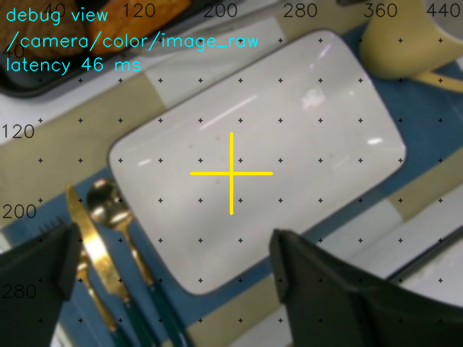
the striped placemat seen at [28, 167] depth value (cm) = 32.6
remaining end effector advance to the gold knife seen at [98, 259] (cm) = 8.2
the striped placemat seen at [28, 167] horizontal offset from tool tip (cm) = left by 13.5
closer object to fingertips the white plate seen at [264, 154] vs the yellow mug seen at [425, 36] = white plate
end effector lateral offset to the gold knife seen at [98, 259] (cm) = left by 7.4
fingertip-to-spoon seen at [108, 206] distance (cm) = 18.6
